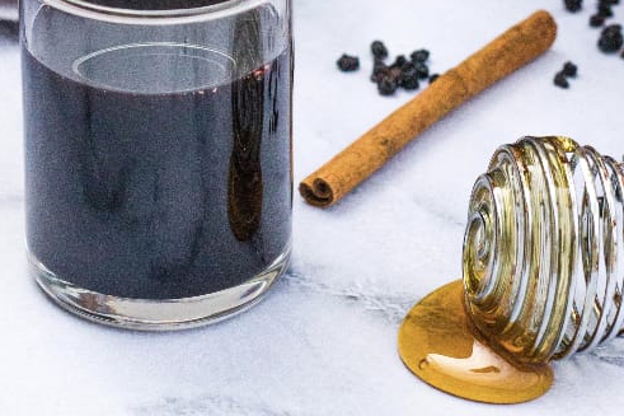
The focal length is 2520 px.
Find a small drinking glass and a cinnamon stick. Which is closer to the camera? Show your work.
Small drinking glass: pixel (155, 108), depth ≈ 52.3 cm
Cinnamon stick: pixel (428, 110), depth ≈ 61.6 cm
Comparison: 52.3 < 61.6
Closer: small drinking glass
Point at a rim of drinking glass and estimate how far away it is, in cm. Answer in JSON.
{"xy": [158, 13], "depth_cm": 51.6}
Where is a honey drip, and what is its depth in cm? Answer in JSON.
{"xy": [463, 354], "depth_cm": 53.7}
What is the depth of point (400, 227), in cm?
58.4
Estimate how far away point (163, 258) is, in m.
0.534
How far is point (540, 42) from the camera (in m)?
0.651
